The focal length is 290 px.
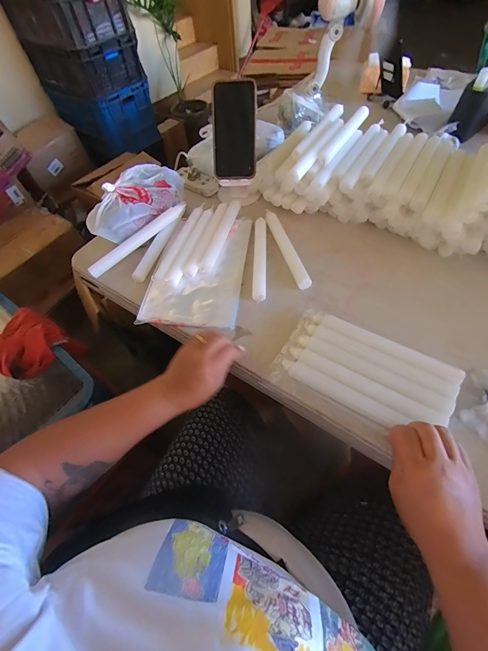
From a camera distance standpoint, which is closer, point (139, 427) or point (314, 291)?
point (139, 427)

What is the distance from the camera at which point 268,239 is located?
1.779ft

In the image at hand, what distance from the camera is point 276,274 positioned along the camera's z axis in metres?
0.497

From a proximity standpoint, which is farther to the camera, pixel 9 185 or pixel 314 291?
pixel 9 185

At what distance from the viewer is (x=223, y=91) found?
1.731 feet

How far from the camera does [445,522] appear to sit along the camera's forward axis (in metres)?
0.253

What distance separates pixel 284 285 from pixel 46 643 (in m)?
0.441

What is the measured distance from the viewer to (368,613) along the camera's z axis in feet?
1.135

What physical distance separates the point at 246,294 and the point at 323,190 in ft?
0.741

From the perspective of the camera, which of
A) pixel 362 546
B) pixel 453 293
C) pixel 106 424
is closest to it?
pixel 106 424

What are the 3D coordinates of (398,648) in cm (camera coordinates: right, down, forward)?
(18.2, 37.8, 34.1)

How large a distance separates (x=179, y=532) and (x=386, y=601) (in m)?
0.307

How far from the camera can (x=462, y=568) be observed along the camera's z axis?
246 millimetres

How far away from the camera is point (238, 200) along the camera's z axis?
0.607m

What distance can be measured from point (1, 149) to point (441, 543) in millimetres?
1775

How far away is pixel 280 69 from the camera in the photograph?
52.92 inches

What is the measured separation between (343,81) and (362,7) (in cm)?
24.8

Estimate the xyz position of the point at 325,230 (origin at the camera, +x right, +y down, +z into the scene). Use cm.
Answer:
(15.7, -18.4, 56.4)

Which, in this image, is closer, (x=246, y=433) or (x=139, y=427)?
(x=139, y=427)

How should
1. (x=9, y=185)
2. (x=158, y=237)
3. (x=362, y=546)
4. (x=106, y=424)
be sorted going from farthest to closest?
(x=9, y=185), (x=158, y=237), (x=362, y=546), (x=106, y=424)

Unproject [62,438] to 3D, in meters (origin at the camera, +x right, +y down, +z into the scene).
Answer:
(-0.215, 0.134, 0.345)

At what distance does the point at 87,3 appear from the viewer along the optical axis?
55.08 inches

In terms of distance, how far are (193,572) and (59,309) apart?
1231 millimetres
